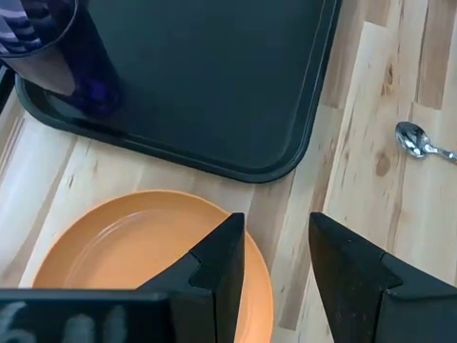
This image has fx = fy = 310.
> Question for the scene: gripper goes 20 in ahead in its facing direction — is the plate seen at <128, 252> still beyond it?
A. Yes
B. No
B. No
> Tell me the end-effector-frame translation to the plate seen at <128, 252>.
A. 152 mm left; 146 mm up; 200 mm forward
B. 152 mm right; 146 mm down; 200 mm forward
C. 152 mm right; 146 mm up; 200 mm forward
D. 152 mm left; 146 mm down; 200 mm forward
D. 152 mm left; 146 mm down; 200 mm forward
